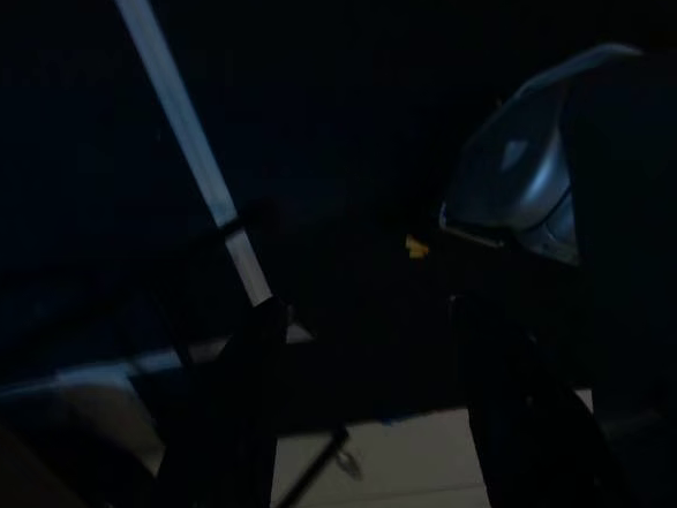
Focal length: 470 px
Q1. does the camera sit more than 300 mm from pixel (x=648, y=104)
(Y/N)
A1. N

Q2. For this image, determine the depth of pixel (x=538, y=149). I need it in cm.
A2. 25.9 cm

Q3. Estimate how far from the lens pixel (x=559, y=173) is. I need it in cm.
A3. 25.4 cm

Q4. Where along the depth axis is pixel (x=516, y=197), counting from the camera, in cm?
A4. 27.7 cm

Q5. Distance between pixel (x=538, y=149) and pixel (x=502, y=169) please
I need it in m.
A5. 0.037 m

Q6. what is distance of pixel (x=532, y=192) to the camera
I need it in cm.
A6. 26.8 cm

